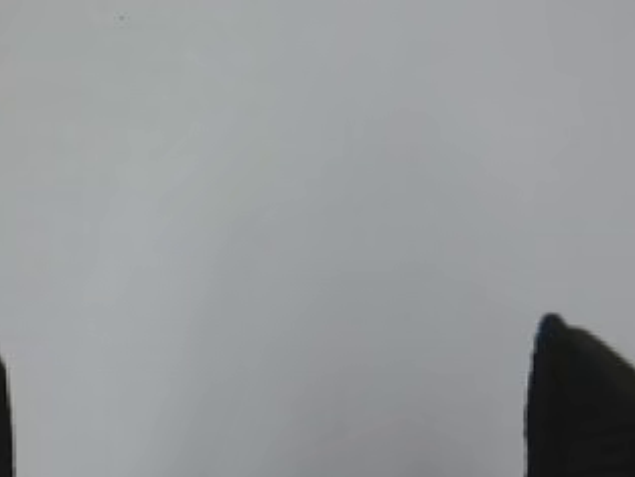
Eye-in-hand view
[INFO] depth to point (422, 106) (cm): 44.0
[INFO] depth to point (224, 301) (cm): 37.2
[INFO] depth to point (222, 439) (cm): 34.2
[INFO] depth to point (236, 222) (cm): 39.3
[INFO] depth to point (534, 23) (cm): 47.9
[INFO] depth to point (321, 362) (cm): 36.3
